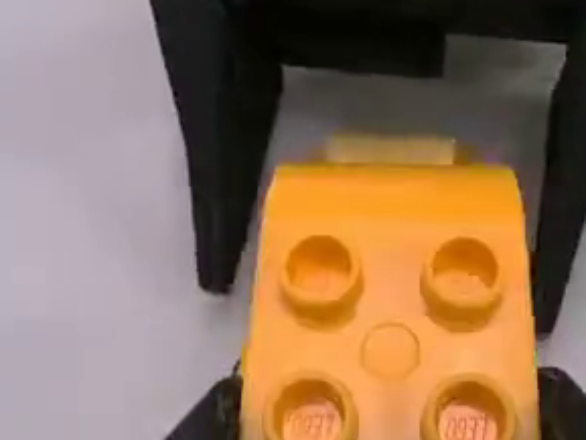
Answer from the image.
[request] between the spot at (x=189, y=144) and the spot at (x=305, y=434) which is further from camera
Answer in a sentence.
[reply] Comparing how far the spot at (x=189, y=144) and the spot at (x=305, y=434) are from the camera, the farther is the spot at (x=189, y=144).
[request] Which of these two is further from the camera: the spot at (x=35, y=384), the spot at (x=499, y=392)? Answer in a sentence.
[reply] Of the spot at (x=35, y=384) and the spot at (x=499, y=392), the more remote from the camera is the spot at (x=35, y=384).
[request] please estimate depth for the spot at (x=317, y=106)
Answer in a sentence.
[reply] The camera is separated from the spot at (x=317, y=106) by 10.1 inches.
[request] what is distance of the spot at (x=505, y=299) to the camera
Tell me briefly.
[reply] The depth of the spot at (x=505, y=299) is 3.6 inches.
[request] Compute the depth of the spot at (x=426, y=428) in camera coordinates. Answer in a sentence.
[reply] The photo places the spot at (x=426, y=428) at a depth of 3.3 inches.
